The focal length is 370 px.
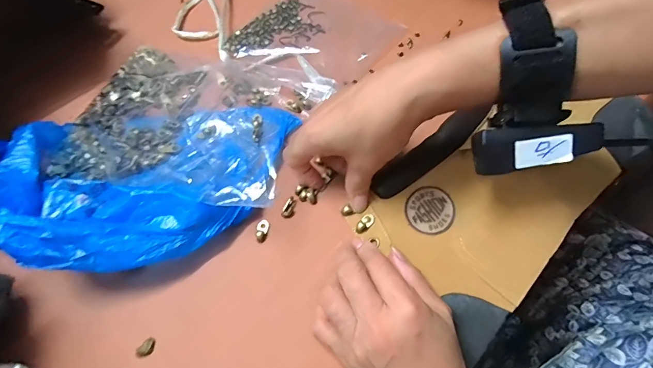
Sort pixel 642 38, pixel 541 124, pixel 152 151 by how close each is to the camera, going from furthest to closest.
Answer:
pixel 152 151, pixel 541 124, pixel 642 38

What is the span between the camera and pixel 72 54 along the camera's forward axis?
501mm

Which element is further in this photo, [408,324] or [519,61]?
[408,324]

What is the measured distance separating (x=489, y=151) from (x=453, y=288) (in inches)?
4.20

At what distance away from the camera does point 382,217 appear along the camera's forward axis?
0.300 meters

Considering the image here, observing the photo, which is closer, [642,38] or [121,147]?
[642,38]

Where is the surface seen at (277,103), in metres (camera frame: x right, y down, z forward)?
(-0.048, -0.080, 0.370)

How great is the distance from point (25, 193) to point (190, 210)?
0.413 ft

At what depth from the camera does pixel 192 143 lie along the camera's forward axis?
1.165 feet

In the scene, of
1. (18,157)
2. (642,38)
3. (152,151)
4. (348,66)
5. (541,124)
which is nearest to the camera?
(642,38)

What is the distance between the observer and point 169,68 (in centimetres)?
40.5

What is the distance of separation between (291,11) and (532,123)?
12.45 inches

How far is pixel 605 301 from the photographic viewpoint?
0.376 m

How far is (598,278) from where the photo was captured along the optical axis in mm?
395

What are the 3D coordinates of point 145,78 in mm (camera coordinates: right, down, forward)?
(-190, -111, 398)

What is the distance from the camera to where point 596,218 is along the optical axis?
1.354ft

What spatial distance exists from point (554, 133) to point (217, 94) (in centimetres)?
30.5

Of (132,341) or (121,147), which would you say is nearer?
(132,341)

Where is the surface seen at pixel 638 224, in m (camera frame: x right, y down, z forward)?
(0.669, 0.086, 0.764)

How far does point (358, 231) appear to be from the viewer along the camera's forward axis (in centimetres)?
29.6

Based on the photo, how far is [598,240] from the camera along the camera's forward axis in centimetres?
39.8

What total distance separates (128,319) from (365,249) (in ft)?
0.612

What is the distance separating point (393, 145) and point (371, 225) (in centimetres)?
8.0
